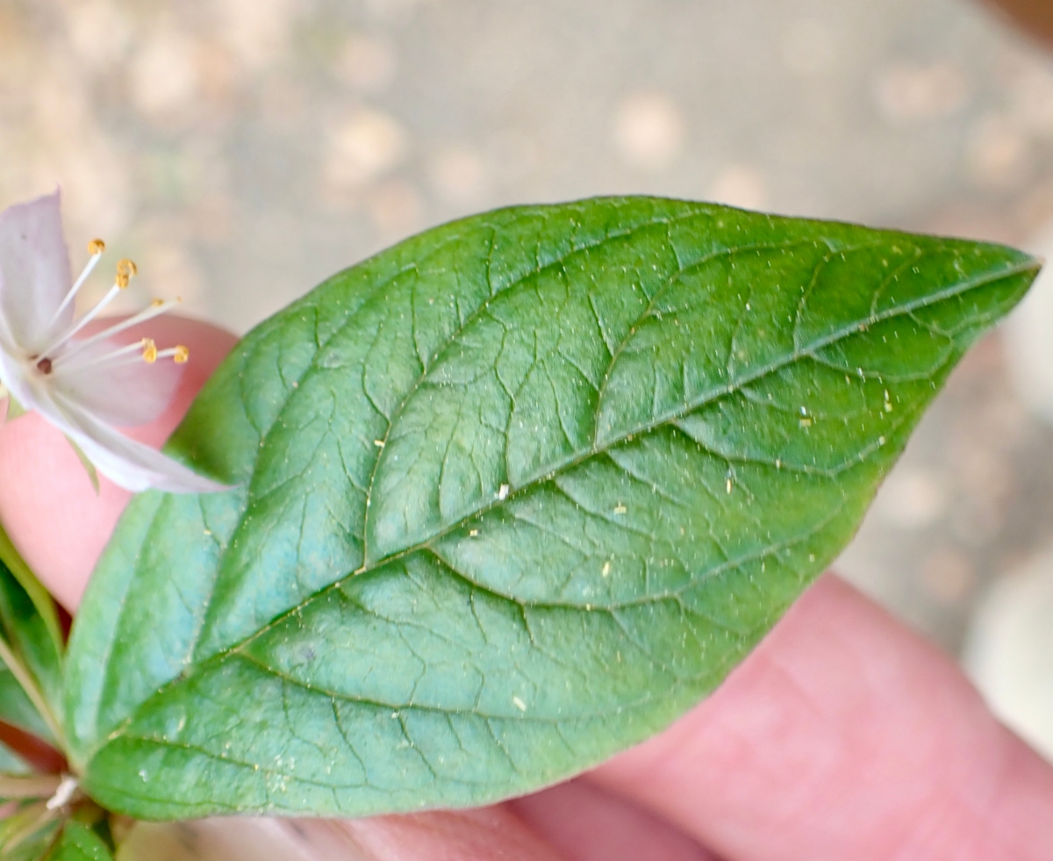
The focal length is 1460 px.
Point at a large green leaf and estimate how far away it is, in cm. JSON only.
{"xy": [509, 501], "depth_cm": 7.1}
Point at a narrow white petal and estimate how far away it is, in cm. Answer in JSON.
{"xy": [123, 455], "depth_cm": 7.2}
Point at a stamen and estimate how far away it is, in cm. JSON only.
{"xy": [123, 326], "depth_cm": 8.1}
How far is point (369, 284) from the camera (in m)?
0.073
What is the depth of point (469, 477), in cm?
7.1
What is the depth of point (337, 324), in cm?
7.3
